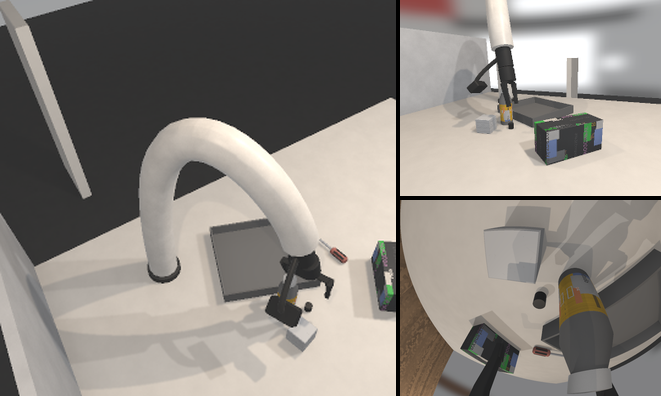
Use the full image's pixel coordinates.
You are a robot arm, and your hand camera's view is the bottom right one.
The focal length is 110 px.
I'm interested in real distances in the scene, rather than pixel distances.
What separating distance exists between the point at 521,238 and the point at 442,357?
0.93 m

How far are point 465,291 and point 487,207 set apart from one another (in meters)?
0.16

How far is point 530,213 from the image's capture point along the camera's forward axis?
9.6cm

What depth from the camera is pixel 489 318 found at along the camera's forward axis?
0.23 metres

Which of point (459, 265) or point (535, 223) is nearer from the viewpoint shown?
point (535, 223)

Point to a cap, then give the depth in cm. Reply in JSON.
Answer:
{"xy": [539, 300], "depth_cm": 14.8}

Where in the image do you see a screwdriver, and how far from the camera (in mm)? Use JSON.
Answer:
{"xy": [544, 352], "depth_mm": 262}

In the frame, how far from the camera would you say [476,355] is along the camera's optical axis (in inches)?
8.32

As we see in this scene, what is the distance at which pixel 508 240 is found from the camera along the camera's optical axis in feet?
0.25

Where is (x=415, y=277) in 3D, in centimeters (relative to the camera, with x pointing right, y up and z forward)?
(-38.2, 6.7, 20.8)

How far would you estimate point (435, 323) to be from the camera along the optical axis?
0.39 metres

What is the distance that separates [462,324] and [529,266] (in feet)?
1.06

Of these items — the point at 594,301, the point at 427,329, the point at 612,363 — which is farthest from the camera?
the point at 427,329

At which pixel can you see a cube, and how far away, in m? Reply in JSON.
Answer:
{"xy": [513, 252], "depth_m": 0.082}

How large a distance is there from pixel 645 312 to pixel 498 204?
0.32 metres

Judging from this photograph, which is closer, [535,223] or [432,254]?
[535,223]

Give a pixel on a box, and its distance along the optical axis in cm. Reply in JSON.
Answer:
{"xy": [485, 346], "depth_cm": 22.8}

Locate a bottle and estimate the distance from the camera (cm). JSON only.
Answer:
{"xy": [584, 333], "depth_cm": 5.9}

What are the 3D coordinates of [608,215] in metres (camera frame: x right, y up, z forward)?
(0.090, 0.095, 0.074)

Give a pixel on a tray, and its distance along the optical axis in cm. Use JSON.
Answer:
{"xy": [629, 311], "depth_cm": 14.4}

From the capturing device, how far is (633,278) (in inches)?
3.74

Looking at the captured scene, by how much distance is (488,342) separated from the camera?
0.24m

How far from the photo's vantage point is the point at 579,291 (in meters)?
0.09
